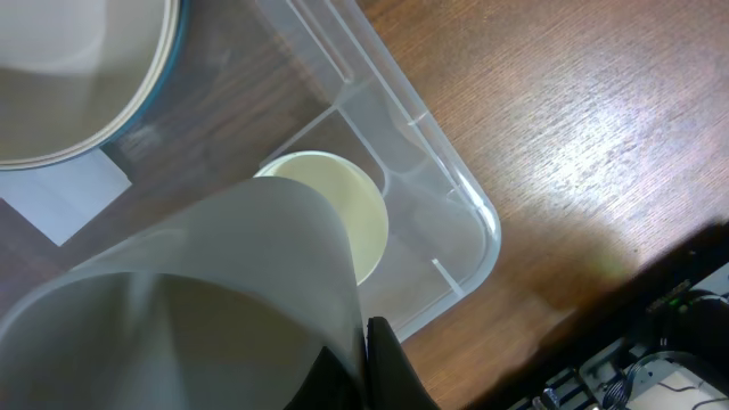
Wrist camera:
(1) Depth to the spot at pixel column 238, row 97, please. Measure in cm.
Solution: Approximately 25.2 centimetres
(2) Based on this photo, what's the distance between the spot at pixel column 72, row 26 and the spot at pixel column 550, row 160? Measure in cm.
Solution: Approximately 33.7 centimetres
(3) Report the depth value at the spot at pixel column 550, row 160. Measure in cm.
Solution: Approximately 29.6 centimetres
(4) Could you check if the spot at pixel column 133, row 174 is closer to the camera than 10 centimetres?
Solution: Nope
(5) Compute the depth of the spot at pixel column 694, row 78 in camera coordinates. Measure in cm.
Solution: Approximately 29.4 centimetres
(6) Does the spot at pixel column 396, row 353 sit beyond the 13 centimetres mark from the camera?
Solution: Nope
